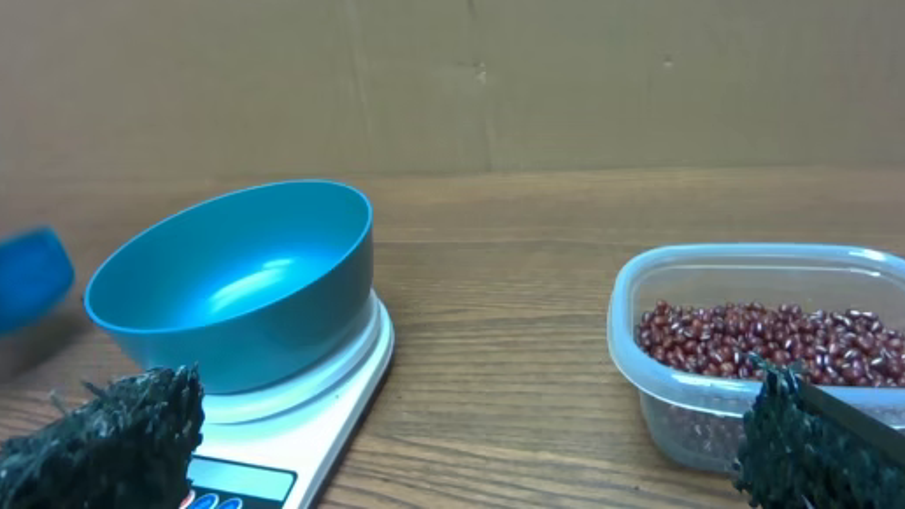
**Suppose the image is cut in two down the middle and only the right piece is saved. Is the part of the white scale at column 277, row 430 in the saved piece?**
no

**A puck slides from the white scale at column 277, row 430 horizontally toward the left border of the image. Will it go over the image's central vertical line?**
no

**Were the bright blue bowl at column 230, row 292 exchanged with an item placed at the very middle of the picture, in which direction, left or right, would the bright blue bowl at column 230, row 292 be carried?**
right

